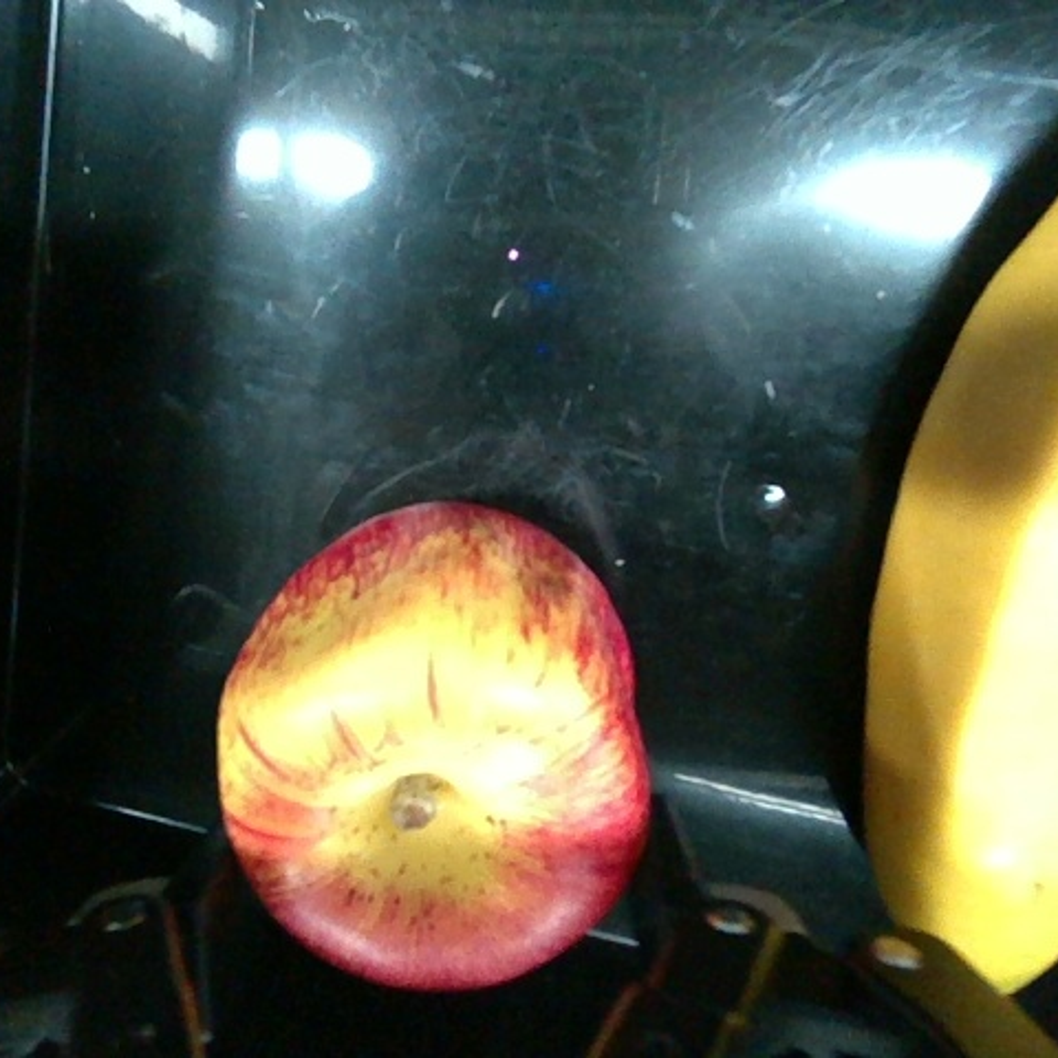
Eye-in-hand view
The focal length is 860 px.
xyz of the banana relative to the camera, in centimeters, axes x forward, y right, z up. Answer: [12.3, 7.9, 0.4]
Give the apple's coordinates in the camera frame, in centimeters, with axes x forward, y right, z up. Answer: [11.9, -0.9, -3.3]
